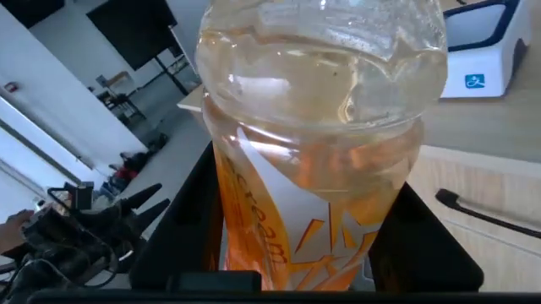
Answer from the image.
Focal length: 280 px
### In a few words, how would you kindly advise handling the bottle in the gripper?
Grip gently, avoid squeezing it

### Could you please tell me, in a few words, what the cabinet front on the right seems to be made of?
Light wood or wood-effect board

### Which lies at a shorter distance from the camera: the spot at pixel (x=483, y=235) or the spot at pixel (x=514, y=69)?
the spot at pixel (x=514, y=69)

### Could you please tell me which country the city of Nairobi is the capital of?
Nairobi is the capital of Kenya.

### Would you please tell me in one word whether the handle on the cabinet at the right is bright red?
Black

